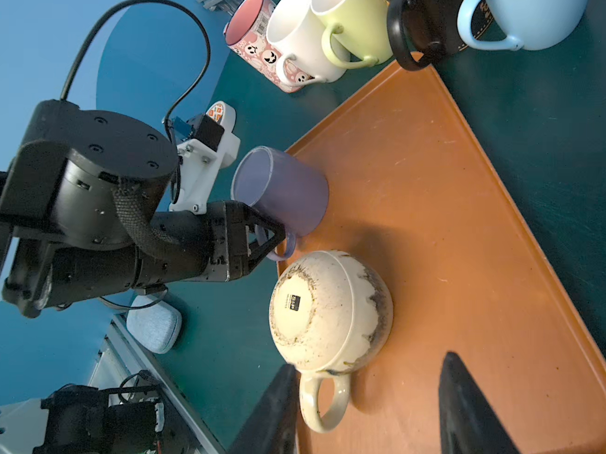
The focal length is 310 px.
I need to know: is the spot at (65, 113) nearer the camera than the spot at (400, 438) is?
yes
Depth-wise, which is further back, the spot at (93, 249) or the spot at (281, 409)?
the spot at (93, 249)
Compute the depth of the spot at (308, 256) in camera coordinates. A rough figure will do.
278 millimetres
Please report the distance between the lens and the spot at (508, 100). A rough figure will do.
258 millimetres
depth of the spot at (483, 143)
A rough figure will do.
266 millimetres
Measure the spot at (281, 409) to the spot at (483, 143), straight line. A rough figure will do.
280 millimetres
Give an estimate of the distance between the spot at (65, 113) and the spot at (508, 100). A rough figure will do.
339 millimetres
